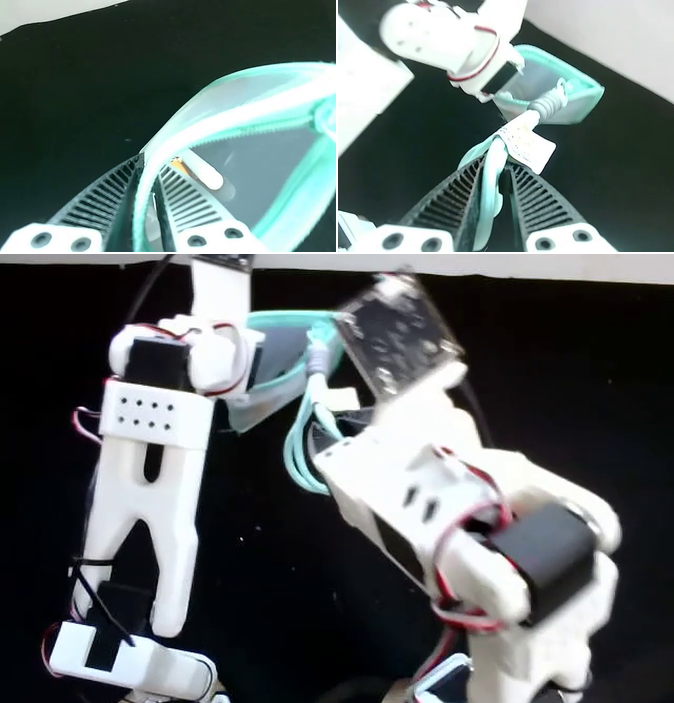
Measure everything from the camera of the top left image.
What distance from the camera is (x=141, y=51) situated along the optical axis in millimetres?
292

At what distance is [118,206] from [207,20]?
264mm

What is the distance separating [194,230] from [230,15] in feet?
0.930

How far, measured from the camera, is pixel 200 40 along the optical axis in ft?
0.944

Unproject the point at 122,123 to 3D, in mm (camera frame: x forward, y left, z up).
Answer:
(282, 47, 0)

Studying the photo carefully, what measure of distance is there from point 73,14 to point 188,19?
145 mm

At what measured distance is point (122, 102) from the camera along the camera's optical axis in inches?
11.25

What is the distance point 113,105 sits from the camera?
0.285 m

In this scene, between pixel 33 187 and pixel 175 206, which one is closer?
pixel 175 206

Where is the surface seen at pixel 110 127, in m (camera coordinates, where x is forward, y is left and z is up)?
(0.282, 0.061, -0.005)

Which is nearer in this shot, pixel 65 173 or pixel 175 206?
pixel 175 206

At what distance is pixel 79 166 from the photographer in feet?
0.904

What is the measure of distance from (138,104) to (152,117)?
24mm

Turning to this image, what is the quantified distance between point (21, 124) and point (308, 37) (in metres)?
0.362

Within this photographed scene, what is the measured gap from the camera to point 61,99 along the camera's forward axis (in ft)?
0.944

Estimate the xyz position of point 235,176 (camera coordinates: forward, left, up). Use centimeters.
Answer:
(25.7, -7.9, -5.7)

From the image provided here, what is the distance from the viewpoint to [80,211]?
0.087 m

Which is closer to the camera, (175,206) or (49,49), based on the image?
(175,206)

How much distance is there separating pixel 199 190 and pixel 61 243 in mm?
54

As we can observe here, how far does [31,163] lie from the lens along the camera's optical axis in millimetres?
276

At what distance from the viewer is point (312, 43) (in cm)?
29.1
